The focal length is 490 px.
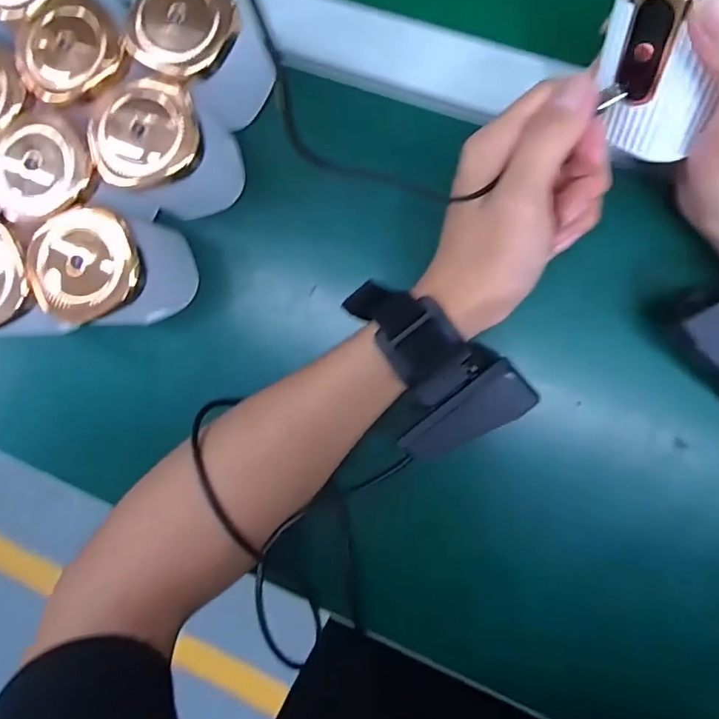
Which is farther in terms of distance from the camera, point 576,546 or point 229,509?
point 576,546

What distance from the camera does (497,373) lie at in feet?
0.821

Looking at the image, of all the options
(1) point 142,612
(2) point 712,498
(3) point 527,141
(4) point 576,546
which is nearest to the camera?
(3) point 527,141

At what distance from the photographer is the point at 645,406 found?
1.021 feet

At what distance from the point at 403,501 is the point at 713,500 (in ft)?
0.573

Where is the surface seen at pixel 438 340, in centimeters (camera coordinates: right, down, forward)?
(3.7, -1.1, 23.4)

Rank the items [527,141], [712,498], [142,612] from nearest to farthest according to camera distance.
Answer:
[527,141] < [142,612] < [712,498]

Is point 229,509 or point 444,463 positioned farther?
point 444,463

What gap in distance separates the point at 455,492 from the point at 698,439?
5.68 inches

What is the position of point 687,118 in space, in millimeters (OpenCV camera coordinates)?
(138, -103, 198)

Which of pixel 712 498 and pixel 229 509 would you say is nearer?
pixel 229 509

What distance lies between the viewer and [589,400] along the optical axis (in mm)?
324

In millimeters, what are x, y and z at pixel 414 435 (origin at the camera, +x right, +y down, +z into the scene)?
(27, 35, 261)

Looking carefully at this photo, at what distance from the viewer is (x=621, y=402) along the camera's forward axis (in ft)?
1.038

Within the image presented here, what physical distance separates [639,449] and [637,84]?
21.3cm

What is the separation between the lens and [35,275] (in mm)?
232

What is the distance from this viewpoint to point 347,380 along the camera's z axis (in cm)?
24.9

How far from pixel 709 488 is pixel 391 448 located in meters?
0.182

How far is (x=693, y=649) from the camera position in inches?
12.25

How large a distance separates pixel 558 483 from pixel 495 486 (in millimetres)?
39

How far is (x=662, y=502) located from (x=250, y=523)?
238mm

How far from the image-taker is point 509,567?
1.124 feet

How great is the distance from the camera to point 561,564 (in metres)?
0.337
